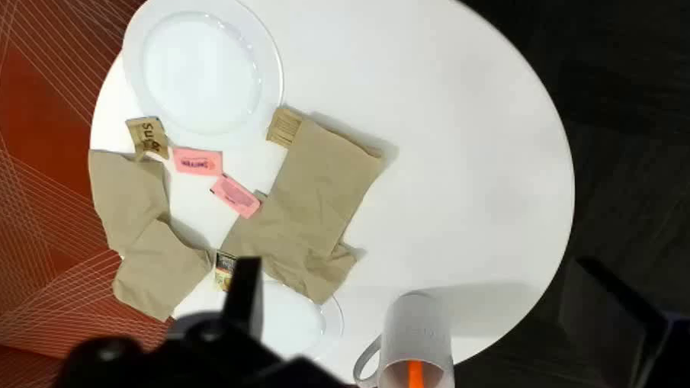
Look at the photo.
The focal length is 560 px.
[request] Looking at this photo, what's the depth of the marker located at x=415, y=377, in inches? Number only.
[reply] 27.0
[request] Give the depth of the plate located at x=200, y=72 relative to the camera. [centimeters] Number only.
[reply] 62.0
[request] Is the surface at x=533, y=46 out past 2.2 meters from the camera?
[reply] Nope.
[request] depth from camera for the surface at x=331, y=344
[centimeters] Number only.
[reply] 80.6
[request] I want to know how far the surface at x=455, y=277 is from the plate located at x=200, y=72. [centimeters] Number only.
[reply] 40.2
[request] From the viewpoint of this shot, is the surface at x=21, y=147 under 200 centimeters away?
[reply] Yep.
